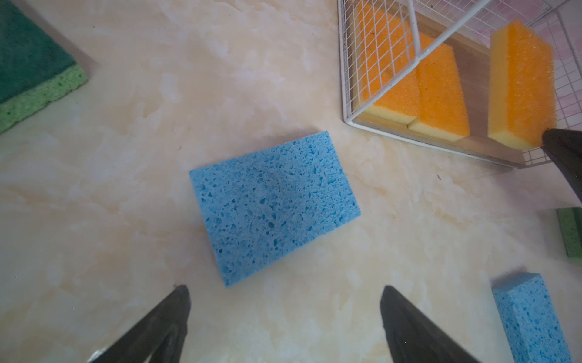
Please tell me the depth of the surface at column 253, row 215 as seen from the camera. In m, please. -> 0.144m
In this picture, how far from the camera is the surface at column 336, row 322, in m? -> 0.161m
For this image, determine the depth of the light blue sponge at column 273, row 207. In m, please. -> 0.150m
How far does the surface at column 185, row 99 lie from the point of view of this shot, in m? -> 0.164m
Distance from camera to the surface at column 361, row 286: does it exceed 0.3m? Write 1 for yes and 0 for no. -> 0
